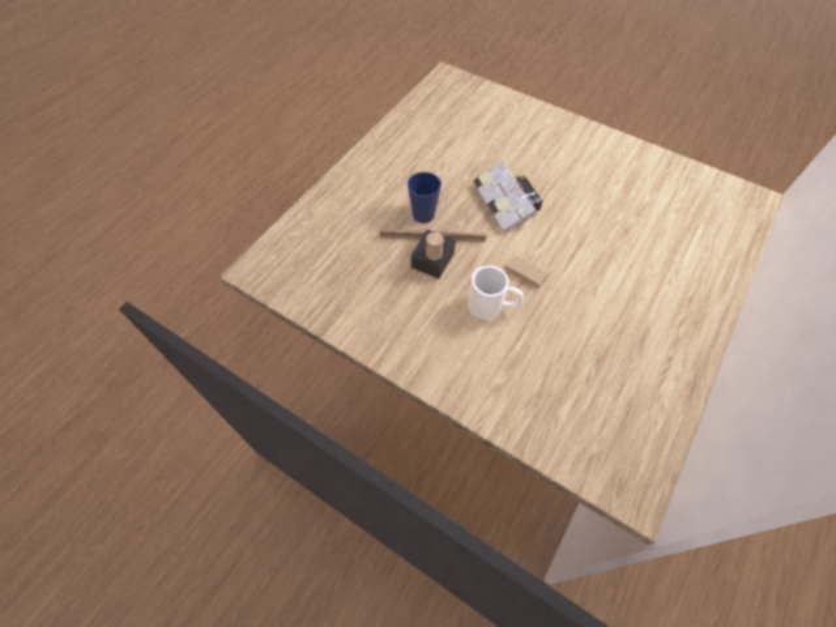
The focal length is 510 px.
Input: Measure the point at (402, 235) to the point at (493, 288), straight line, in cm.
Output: 24.1
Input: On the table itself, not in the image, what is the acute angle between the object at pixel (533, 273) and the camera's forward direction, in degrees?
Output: 53
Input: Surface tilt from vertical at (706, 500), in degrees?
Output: 0
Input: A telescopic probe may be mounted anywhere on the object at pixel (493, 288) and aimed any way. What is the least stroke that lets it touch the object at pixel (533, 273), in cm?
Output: 6.8
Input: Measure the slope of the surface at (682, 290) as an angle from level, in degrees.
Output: 0
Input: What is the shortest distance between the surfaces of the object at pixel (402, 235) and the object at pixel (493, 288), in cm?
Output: 13.2
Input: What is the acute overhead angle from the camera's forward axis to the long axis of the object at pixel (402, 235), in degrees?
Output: 88
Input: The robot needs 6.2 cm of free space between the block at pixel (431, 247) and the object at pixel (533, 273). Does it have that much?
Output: Yes.
